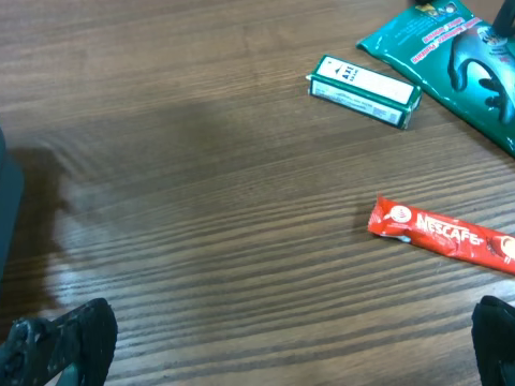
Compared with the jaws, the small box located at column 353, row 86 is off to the right.
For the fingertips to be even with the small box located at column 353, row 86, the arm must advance 240 mm.
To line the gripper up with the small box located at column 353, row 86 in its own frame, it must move 24 mm up.
